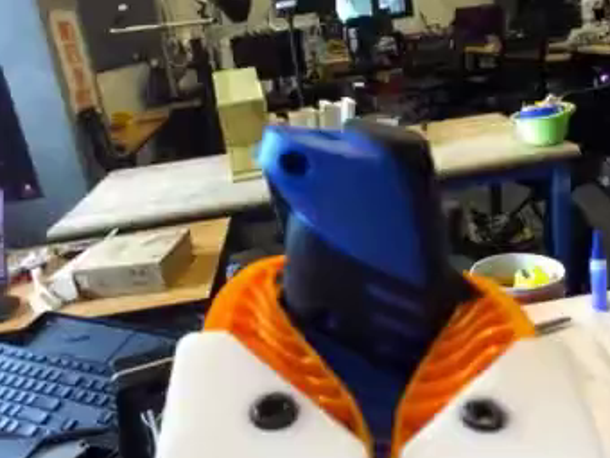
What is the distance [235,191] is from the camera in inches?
79.15

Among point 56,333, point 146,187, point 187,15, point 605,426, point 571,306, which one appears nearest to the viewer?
point 605,426

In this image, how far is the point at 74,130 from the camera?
9.409ft

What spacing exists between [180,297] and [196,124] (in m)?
3.24

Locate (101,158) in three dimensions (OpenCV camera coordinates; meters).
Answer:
(-0.935, -0.326, 3.149)

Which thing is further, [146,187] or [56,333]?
[146,187]

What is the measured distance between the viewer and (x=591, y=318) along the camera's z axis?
0.81m

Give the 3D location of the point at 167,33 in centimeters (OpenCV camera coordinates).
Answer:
(-98.4, -142.2, 487.0)

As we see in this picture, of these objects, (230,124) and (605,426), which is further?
(230,124)

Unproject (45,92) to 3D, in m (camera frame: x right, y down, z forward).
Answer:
(-1.040, -0.553, 2.766)

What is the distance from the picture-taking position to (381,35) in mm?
5257

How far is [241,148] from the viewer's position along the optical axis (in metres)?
2.28

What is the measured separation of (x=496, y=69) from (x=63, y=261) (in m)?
3.76

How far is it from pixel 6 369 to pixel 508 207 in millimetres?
2427

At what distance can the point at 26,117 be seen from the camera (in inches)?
109.38

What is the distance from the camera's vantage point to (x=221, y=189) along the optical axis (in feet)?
6.75

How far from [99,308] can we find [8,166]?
1.904 feet

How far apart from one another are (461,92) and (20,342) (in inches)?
165.97

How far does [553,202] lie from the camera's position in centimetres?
181.6

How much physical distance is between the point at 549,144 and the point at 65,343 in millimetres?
1420

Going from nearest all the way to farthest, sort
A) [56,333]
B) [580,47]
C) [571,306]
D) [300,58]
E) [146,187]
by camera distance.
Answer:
[571,306] → [56,333] → [146,187] → [580,47] → [300,58]

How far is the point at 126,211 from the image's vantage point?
198.3cm
